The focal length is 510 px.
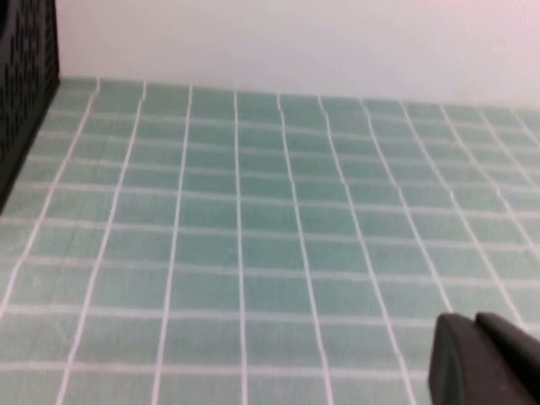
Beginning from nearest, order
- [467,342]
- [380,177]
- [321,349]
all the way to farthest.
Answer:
[467,342]
[321,349]
[380,177]

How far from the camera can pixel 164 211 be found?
0.360 metres

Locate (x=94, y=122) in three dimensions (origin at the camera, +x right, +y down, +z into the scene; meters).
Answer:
(-0.143, -0.073, 0.434)

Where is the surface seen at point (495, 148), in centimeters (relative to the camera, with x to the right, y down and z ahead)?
(22.6, -5.9, 50.1)

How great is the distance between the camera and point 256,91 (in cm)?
51.9

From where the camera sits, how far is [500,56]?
1.748 feet

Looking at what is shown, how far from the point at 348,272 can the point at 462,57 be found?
311 mm

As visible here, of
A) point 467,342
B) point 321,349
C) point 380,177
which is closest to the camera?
point 467,342

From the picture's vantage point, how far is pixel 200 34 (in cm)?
47.9

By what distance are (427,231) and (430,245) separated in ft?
0.050

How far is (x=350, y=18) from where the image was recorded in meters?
0.486

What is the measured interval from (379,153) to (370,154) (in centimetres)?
1.0

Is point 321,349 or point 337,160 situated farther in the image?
point 337,160

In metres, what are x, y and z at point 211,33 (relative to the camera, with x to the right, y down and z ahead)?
(-0.049, -0.164, 0.480)

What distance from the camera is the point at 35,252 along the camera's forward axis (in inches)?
12.34

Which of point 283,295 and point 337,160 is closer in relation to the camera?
point 283,295

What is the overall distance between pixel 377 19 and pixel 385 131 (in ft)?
0.348

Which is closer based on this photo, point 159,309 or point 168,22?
point 159,309

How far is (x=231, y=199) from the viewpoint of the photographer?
381 mm

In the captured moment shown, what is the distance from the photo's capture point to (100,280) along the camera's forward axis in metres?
0.303

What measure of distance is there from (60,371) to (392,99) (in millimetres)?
426

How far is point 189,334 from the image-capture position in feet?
0.930

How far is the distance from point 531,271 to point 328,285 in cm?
15.5
